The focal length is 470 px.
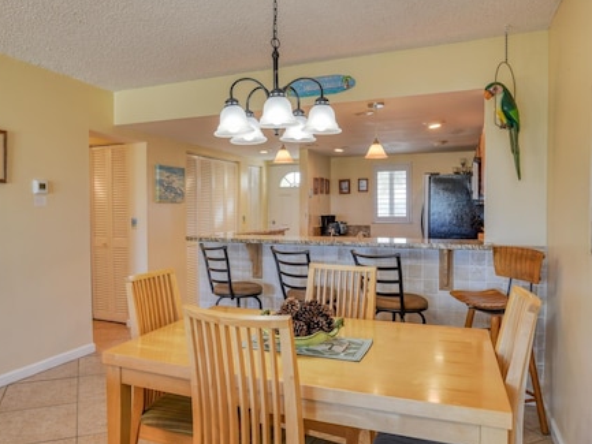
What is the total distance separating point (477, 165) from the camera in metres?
4.67

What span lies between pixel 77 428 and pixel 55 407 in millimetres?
367

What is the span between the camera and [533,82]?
312 centimetres

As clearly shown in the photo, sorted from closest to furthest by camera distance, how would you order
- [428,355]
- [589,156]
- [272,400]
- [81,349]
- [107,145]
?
[272,400] < [428,355] < [589,156] < [81,349] < [107,145]

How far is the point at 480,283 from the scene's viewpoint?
3318 millimetres

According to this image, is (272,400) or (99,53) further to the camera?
(99,53)

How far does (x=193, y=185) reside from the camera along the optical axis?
5563 mm

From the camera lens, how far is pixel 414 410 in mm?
1345

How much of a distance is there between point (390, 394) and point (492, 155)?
91.2 inches

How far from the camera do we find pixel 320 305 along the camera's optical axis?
189 cm

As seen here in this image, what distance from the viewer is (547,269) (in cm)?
308

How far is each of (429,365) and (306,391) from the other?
471 mm

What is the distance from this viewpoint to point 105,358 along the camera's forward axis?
5.52 ft

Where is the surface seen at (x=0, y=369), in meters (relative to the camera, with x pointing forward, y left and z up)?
(3.10, 2.11, -1.06)

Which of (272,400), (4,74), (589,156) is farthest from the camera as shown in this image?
(4,74)

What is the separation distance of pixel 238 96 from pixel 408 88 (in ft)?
4.33

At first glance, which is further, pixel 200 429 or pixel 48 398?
pixel 48 398

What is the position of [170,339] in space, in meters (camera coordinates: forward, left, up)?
(1.89, 0.53, -0.49)

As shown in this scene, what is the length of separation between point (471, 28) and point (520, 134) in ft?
2.43

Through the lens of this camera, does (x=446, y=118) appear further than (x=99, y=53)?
Yes

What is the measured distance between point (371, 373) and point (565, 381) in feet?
4.99

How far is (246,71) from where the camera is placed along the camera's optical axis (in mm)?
3678

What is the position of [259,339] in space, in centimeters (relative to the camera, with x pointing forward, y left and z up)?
(126, 10, -32)
